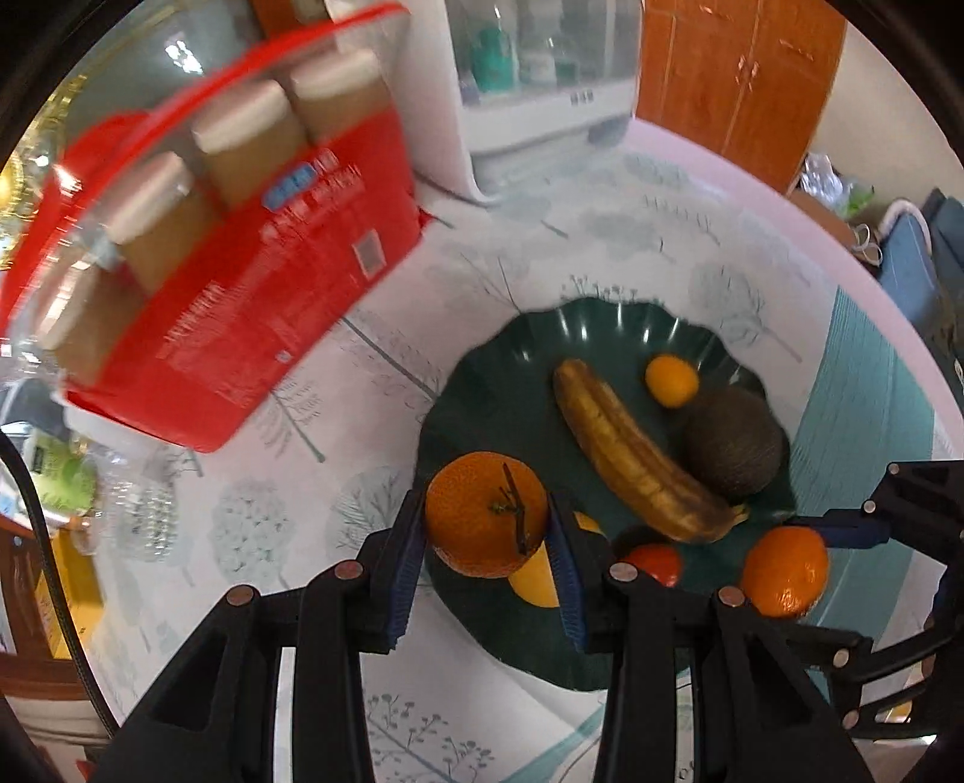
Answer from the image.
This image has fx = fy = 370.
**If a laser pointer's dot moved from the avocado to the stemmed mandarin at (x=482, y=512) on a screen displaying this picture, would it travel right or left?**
Left

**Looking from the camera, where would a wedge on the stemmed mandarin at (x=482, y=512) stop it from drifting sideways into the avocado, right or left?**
Right

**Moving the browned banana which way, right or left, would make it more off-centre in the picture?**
Right

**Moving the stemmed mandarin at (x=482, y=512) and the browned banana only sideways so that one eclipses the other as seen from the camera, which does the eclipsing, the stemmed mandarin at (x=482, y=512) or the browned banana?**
The stemmed mandarin

